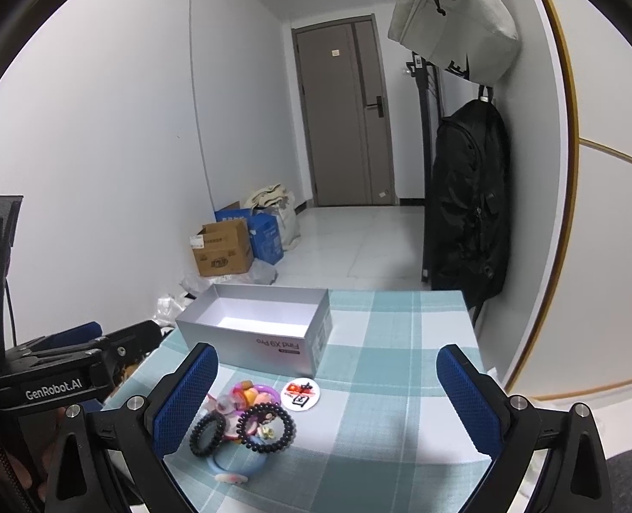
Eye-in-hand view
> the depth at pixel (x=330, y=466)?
16.8 cm
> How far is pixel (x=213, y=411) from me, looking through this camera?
22.1 cm
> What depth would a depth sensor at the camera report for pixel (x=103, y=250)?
78.6 cm
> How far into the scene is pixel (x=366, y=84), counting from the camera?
205.3 cm
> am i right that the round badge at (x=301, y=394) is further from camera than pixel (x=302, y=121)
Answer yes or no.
no
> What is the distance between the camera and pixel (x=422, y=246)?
155.1 cm
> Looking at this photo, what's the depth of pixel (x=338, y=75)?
208.4 cm
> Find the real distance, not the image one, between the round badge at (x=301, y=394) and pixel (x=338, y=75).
264.8 cm
